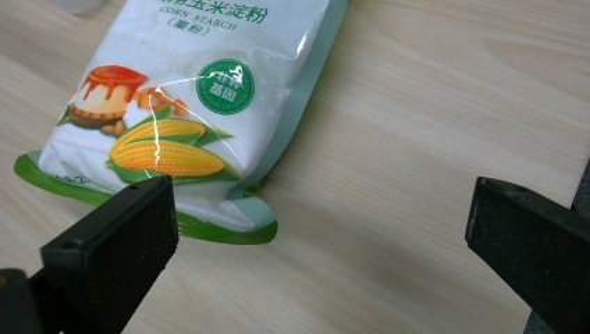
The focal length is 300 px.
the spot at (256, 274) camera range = 153mm
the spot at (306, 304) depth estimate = 144mm
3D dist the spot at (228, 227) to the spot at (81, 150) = 76mm
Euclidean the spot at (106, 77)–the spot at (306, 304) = 143mm
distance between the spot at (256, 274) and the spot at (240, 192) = 47mm
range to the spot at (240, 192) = 135mm
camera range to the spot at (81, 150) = 135mm
